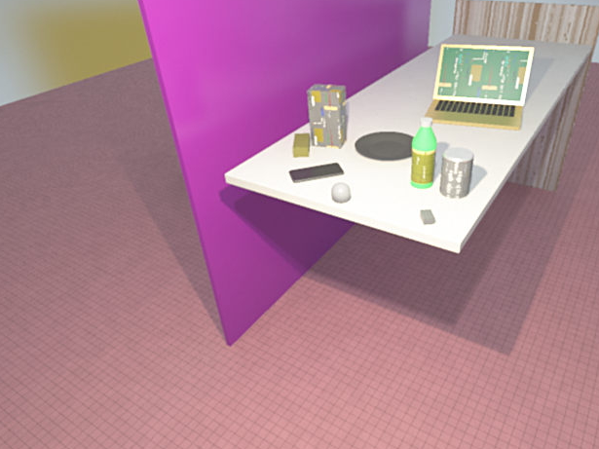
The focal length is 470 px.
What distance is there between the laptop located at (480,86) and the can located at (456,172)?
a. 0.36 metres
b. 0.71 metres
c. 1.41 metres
b
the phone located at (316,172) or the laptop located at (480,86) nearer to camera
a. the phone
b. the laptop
a
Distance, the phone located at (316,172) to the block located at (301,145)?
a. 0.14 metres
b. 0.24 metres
a
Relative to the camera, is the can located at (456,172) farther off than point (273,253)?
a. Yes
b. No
b
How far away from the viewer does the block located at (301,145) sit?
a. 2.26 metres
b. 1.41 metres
b
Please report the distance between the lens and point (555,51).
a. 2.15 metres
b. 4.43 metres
a
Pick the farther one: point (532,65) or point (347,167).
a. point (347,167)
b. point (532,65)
b
